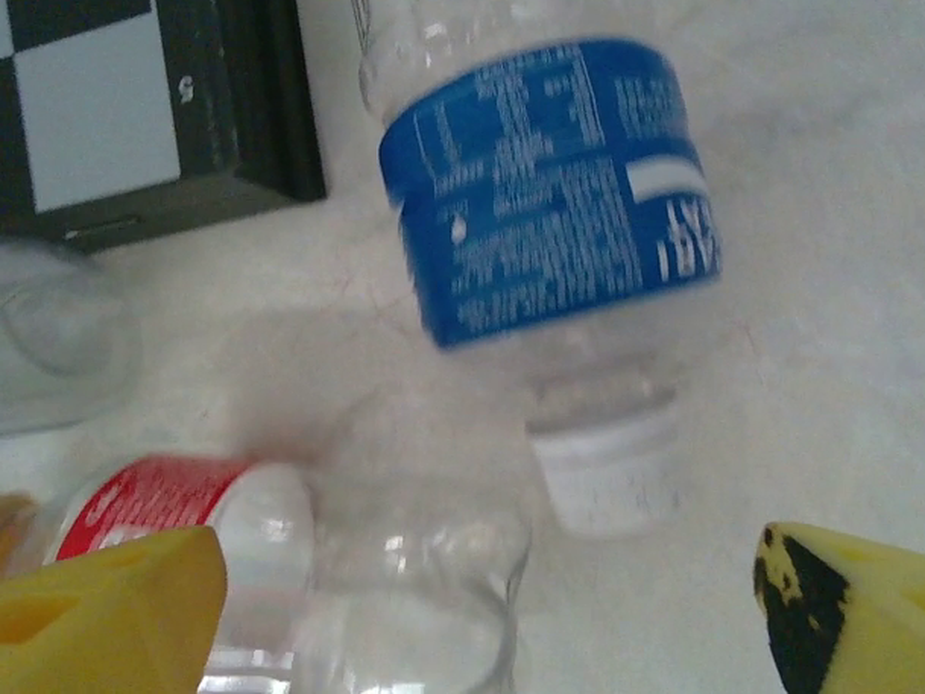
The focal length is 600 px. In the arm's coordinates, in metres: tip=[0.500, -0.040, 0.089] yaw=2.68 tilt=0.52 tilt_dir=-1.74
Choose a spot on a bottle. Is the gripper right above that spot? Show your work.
Bottle: at (254, 503)
Spot straight below the gripper: (529, 469)
Gap right in the picture ≈ -0.060 m
Gap up in the picture ≈ -0.002 m
Picture right, in the arm's axes = (cos(yaw), sin(yaw)) = (cos(2.68), sin(2.68)) = (-0.895, 0.445)
Picture up, in the arm's axes = (-sin(yaw), cos(yaw)) = (-0.445, -0.895)
Move = gap right · picture right + gap up · picture up = -0.060 · (-0.895, 0.445) + (-0.002) · (-0.445, -0.895) = (0.055, -0.025) m
Goal = tip + move = (0.500, -0.040) + (0.055, -0.025) = (0.555, -0.065) m
Length of the move = √(0.055² + (-0.025)²) = 0.060 m
Lined up (within 0.02 m)? 0.060 ≥ 0.02, so no
